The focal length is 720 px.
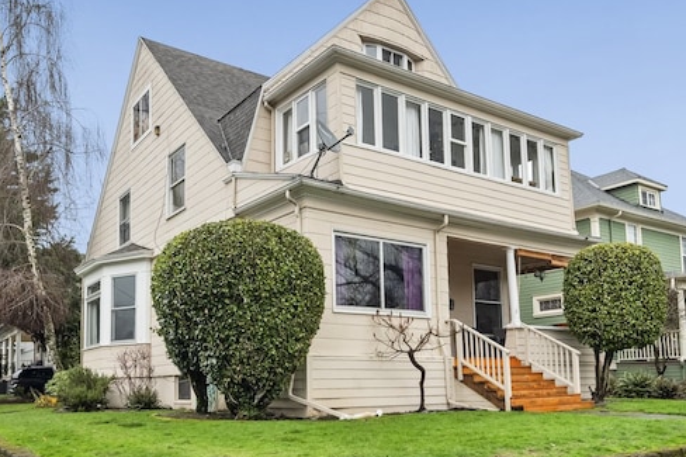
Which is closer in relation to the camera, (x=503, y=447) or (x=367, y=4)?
(x=503, y=447)

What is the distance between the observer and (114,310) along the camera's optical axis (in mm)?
16225

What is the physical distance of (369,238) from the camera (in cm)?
1223

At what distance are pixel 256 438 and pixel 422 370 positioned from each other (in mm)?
4015

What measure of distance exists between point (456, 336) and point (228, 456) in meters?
7.05

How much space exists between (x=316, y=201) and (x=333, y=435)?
4241 mm

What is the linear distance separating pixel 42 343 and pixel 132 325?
328 inches

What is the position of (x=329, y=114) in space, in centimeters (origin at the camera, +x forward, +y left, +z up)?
(1247, 23, 197)

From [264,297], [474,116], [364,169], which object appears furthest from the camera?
[474,116]

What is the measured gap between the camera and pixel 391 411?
466 inches

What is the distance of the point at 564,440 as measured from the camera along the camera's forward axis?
7380 mm

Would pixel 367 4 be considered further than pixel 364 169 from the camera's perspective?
Yes

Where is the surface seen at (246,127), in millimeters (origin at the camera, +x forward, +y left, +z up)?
(14483, 1928, 2030)

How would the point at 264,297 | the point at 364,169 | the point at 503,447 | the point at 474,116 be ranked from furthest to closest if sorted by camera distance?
1. the point at 474,116
2. the point at 364,169
3. the point at 264,297
4. the point at 503,447

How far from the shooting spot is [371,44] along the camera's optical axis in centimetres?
1533

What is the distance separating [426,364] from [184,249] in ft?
15.4

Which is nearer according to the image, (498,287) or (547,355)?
(547,355)

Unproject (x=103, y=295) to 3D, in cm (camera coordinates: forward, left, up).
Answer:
(1643, 541, -152)

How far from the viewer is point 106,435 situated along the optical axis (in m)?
9.02

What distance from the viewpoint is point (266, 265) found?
1015cm

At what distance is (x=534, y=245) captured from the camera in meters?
15.3

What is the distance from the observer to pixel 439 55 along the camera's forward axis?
16.5 metres

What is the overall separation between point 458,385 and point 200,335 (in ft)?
16.3
